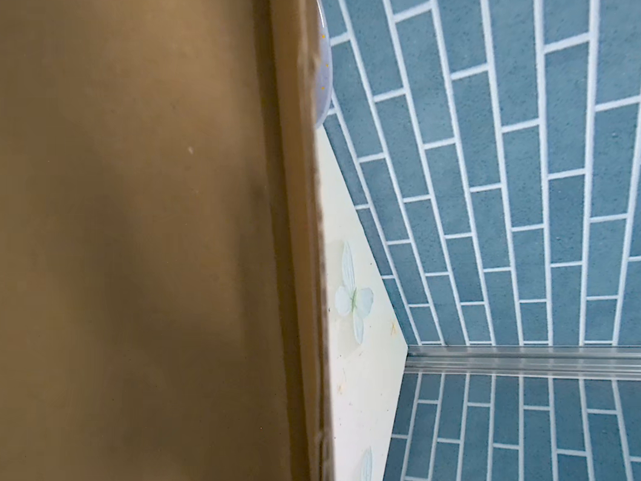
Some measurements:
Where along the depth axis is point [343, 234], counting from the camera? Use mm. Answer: Somewhere near 505mm.
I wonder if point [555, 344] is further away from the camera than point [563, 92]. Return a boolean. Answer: True
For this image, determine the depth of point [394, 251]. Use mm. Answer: I'd say 596mm.
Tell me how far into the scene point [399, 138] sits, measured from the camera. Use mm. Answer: 494mm from the camera.
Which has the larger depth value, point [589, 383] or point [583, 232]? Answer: Point [589, 383] is farther.
